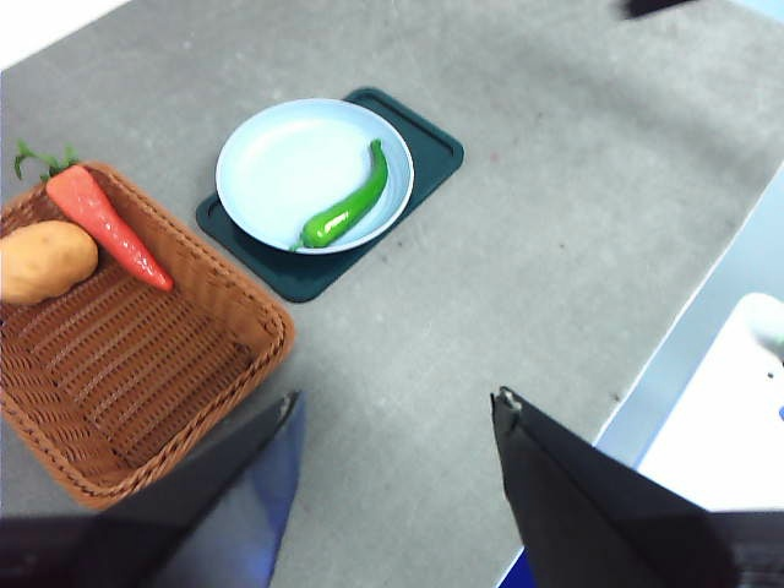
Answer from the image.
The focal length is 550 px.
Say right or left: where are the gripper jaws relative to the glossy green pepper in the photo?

Right.

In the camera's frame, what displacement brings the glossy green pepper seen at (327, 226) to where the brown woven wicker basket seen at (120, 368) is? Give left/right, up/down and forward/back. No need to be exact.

Left by 7 inches, down by 5 inches, back by 3 inches.

